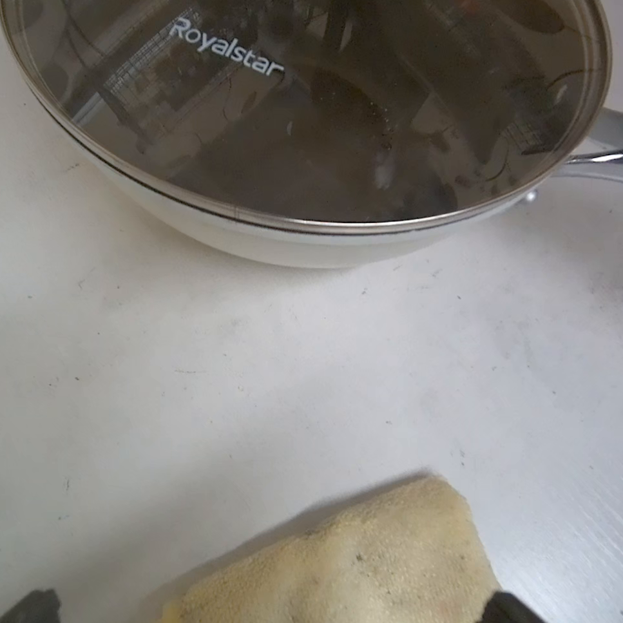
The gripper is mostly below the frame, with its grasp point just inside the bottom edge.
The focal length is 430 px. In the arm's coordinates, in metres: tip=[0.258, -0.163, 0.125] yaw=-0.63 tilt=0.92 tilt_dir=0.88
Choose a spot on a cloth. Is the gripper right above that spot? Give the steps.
Cloth: at (330, 621)
Going straight down, the gripper lands at: (254, 602)
Error right in the picture: about 0.032 m
Error up in the picture: about -0.006 m
Picture right, in the arm's axes = (cos(yaw), sin(yaw)) = (cos(-0.63), sin(-0.63)) = (0.808, -0.589)
Picture up, in the arm's axes = (-sin(yaw), cos(yaw)) = (0.589, 0.808)
Move = error right * picture right + error up * picture up = 0.032 * (0.808, -0.589) + (-0.006) * (0.589, 0.808) = (0.022, -0.024) m
Target = tip + move = (0.258, -0.163) + (0.022, -0.024) = (0.280, -0.187) m
Length of the move = sqrt(0.022^2 + (-0.024)^2) = 0.033 m
Lined up (within 0.02 m)? 0.033 >= 0.02, so no
